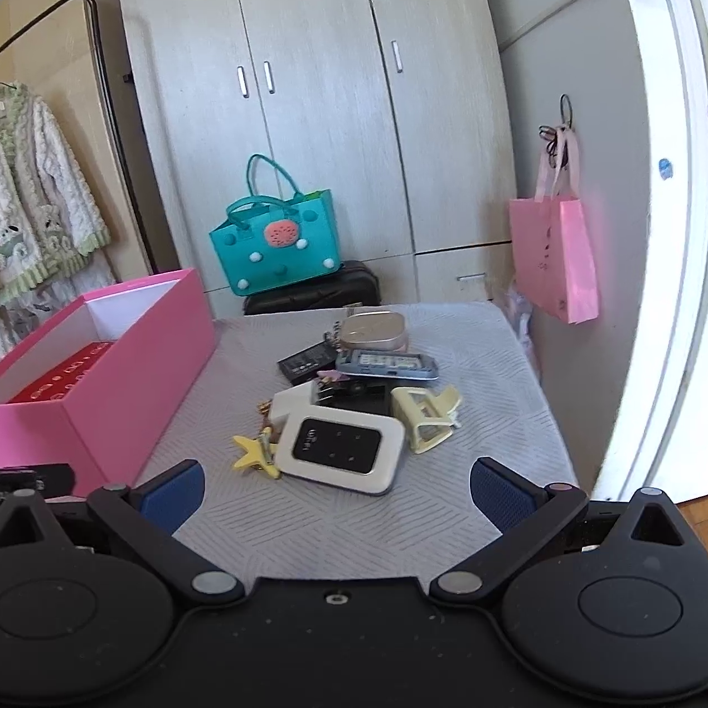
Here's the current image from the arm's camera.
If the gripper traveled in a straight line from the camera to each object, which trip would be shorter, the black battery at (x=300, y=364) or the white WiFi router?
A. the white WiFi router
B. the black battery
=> A.
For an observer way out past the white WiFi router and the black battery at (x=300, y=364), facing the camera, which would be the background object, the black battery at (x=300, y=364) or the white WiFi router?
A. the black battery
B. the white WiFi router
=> B.
